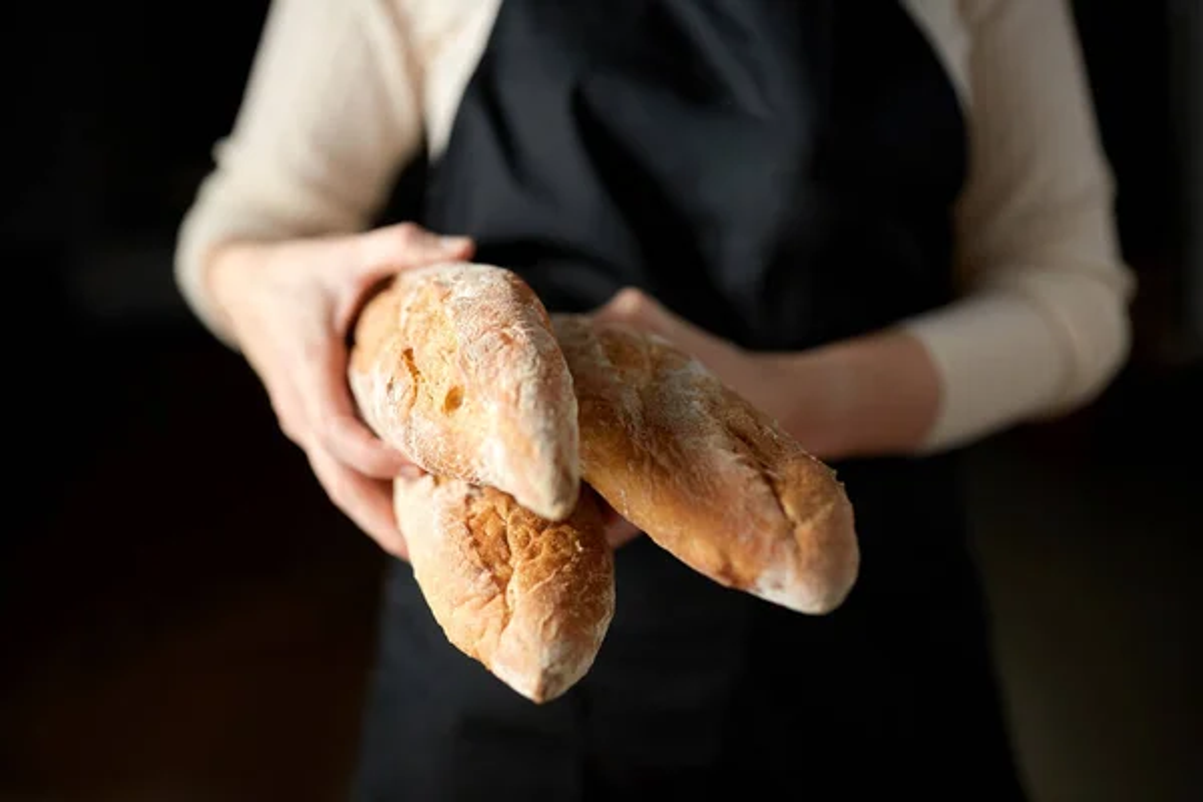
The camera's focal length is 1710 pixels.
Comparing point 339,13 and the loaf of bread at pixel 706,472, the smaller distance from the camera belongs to the loaf of bread at pixel 706,472.
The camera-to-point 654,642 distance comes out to 1.23 meters.
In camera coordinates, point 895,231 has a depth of 1.24 meters.
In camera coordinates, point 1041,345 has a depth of 1.27 meters.
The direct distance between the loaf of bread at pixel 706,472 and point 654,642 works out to 0.39 meters.
